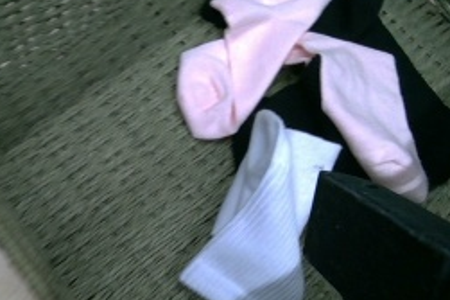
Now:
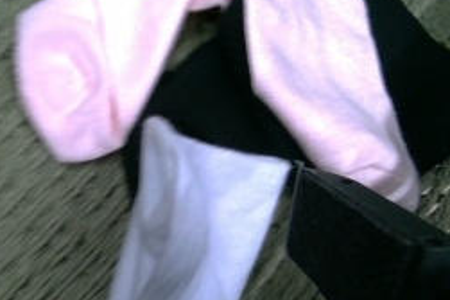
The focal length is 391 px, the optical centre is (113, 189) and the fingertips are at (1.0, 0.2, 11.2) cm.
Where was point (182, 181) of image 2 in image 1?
[279, 139]
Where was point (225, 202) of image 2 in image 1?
[300, 162]
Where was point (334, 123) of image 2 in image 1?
[370, 133]
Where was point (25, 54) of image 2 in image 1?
[184, 73]
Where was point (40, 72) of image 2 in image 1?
[191, 84]
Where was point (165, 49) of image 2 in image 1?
[268, 82]
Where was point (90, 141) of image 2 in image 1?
[216, 127]
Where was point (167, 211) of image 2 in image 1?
[267, 159]
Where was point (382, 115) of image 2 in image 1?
[405, 140]
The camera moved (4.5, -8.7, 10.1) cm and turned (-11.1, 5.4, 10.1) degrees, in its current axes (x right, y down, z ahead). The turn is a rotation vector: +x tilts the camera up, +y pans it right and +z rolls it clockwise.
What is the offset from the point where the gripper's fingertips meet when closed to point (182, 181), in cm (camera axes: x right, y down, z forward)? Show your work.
In image 1: (279, 139)
Lens distortion: small
With the camera's turn undone = (279, 139) rotated by (11.1, -5.4, -10.1) degrees = (226, 36)
Parallax in y = 36 − 181 = -145 px
Pixels from centre = 36 − 189 = -153 px
Depth = (focal length × move down − pixels from centre × move ahead) / parallax = (391 × (-8.7) − (-153) × 10.1) / (-145) = (-3401.7 − (-1545.3)) / (-145) = -1856.4 / (-145) = 12.8 cm
Right of the camera = (x − centre x) × depth / focal length = (182 − 113) × 12.8 / 391 = 2.3 cm
Down from the camera = (y − centre y) × depth / focal length = (181 − 189) × 12.8 / 391 = -0.3 cm
From the fingertips = (right, down, depth) − fingertips = (2.3, -0.3, 12.8) − (1.0, 0.2, 11.2) = (1.3, -0.5, 1.6) cm
Is that point where the fingertips would close? no
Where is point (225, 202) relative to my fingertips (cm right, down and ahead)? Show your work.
In image 1: (300, 162)
Lens distortion: small
With the camera's turn undone = (300, 162) rotated by (11.1, -5.4, -10.1) degrees = (249, 57)
Parallax in y = 57 − 202 = -145 px
Pixels from centre = 57 − 189 = -132 px
Depth = (focal length × move down − pixels from centre × move ahead) / parallax = (391 × (-8.7) − (-132) × 10.1) / (-145) = (-3401.7 − (-1333.2)) / (-145) = -2068.5 / (-145) = 14.3 cm
Right of the camera = (x − centre x) × depth / focal length = (225 − 113) × 14.3 / 391 = 4.1 cm
Down from the camera = (y − centre y) × depth / focal length = (202 − 189) × 14.3 / 391 = 0.5 cm
From the fingertips = (right, down, depth) − fingertips = (4.1, 0.5, 14.3) − (1.0, 0.2, 11.2) = (3.1, 0.3, 3.1) cm
Is that point where the fingertips would close? no
